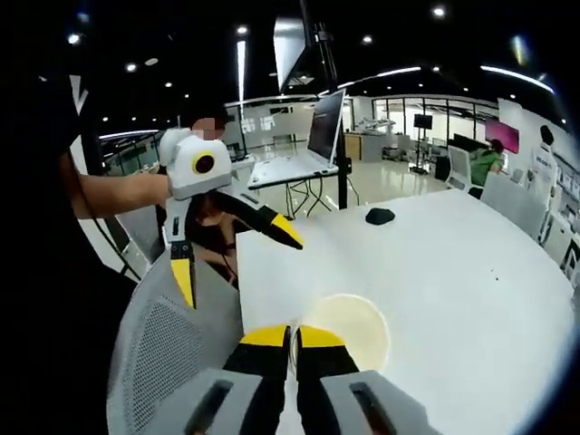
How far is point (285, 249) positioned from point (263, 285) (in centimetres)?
12.5

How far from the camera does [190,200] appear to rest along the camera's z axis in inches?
8.01

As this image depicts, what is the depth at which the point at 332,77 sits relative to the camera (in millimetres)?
489

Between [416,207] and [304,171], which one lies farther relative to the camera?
[416,207]

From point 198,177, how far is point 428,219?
669 millimetres

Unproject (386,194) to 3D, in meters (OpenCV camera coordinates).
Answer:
(1.441, -0.590, 2.593)

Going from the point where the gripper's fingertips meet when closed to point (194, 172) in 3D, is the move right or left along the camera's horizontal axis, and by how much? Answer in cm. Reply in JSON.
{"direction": "left", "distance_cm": 11.8}

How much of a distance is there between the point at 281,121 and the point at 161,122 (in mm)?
3747

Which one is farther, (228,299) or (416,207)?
(416,207)

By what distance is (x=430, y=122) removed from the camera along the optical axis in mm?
2668

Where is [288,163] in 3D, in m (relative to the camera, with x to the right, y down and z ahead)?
(-0.009, -0.262, 0.684)

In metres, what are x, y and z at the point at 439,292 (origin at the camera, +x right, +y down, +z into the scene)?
(0.311, 0.123, 0.296)

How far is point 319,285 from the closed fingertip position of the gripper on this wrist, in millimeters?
254

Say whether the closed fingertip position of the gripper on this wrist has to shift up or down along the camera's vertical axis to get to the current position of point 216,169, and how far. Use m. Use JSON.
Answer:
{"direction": "up", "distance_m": 0.129}

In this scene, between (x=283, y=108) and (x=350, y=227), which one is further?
(x=283, y=108)

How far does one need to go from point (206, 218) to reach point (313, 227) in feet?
1.189

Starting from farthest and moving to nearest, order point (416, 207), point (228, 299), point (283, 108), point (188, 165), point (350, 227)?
point (283, 108) > point (416, 207) > point (350, 227) > point (228, 299) > point (188, 165)

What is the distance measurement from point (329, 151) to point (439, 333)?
0.524m

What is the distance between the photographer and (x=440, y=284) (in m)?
0.312

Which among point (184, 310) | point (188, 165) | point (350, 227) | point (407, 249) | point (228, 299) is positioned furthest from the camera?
point (350, 227)

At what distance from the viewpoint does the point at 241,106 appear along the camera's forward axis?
477.3 cm

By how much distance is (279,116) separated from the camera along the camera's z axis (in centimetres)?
499.8

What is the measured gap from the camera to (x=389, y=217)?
54.0cm

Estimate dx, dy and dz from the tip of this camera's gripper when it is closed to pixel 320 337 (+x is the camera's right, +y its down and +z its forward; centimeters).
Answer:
(0.4, 0.1, -3.6)

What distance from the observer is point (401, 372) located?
192 mm

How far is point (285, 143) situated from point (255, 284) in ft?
18.253

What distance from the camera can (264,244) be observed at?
1.695 feet
